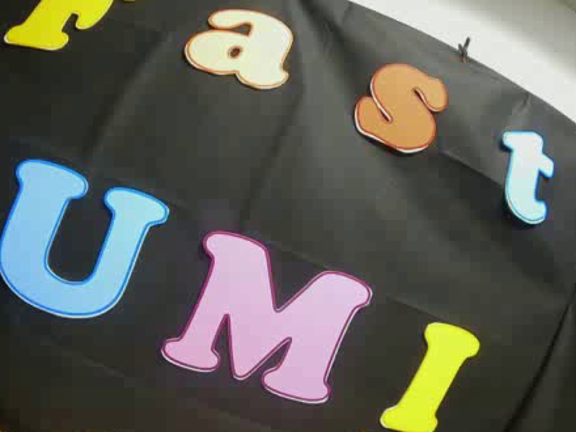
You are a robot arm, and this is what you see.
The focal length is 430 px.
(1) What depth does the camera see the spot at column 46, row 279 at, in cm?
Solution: approx. 73.7 centimeters
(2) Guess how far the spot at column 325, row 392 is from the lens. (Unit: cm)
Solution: approx. 80.8 centimeters
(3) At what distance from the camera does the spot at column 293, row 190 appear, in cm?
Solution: approx. 87.7 centimeters
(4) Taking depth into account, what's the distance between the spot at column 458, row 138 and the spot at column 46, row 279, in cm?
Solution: approx. 99.4 centimeters
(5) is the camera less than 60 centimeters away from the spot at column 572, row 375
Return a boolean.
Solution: false
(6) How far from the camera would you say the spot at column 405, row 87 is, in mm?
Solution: approx. 985 millimeters
